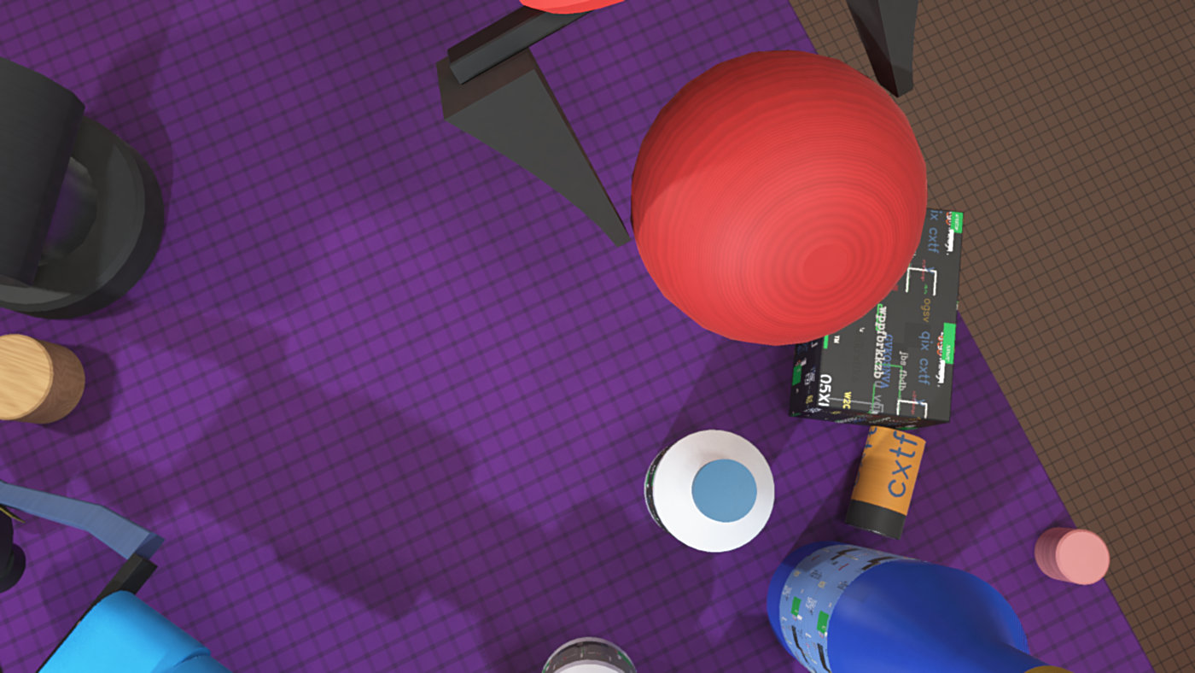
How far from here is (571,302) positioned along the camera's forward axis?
0.609 metres

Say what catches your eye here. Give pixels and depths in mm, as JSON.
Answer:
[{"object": "battery", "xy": [885, 482], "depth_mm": 560}]

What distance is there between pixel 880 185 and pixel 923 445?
369 mm

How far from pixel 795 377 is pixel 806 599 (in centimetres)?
15.1

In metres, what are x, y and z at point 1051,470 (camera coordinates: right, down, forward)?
(0.685, 0.202, 1.444)

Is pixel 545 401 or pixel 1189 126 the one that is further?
pixel 1189 126

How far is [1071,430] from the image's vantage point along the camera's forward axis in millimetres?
1453

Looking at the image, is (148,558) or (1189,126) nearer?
(148,558)

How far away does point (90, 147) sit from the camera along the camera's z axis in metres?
0.586

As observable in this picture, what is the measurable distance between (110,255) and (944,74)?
1340mm

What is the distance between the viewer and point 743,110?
0.781 feet

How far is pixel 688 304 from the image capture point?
26.2 cm

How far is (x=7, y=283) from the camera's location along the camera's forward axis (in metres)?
0.528

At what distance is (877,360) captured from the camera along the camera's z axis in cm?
52.5

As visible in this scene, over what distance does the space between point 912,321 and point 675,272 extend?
1.030ft

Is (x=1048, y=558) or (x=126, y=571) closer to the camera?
(x=126, y=571)

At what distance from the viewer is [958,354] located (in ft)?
1.985

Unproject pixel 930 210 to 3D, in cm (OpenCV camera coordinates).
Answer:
(18.7, -7.1, 53.8)
